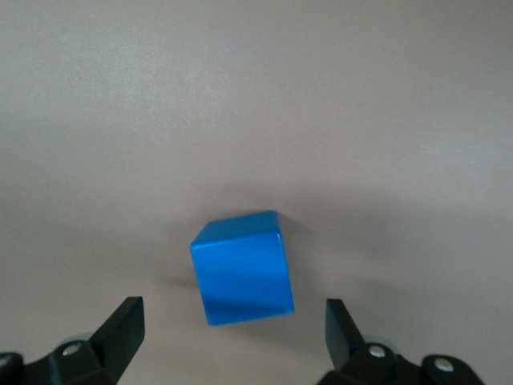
The blue block at 237,253 is approximately five centimetres in width.
